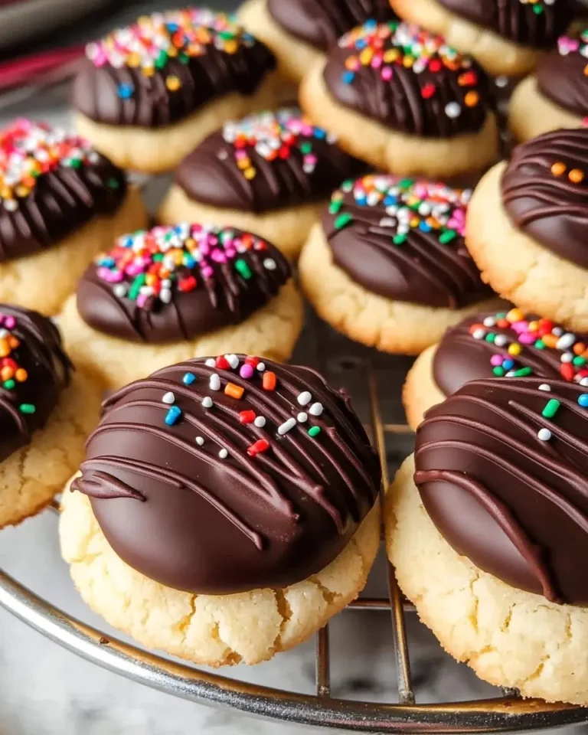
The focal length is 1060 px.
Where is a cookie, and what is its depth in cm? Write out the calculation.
Position in the image: (223, 509)
Edges: (80, 592), (363, 429)
Span in the image = sqrt((363 - 80)^2 + (592 - 429)^2) = 327 px
Physical span ≈ 5.0 cm
Depth = focal length * physical span / span in the image = 1060 * 5.0 / 327 = 16.2 cm
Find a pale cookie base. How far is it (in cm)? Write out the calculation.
Position in the image: (208, 612)
Edges: (75, 583), (353, 599)
Span in the image = sqrt((353 - 75)^2 + (599 - 583)^2) = 278 px
Physical span ≈ 4.3 cm
Depth = focal length * physical span / span in the image = 1060 * 4.3 / 278 = 16.4 cm
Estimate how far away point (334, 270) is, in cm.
22.2
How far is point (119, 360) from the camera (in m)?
0.21
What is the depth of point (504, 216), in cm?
19.4
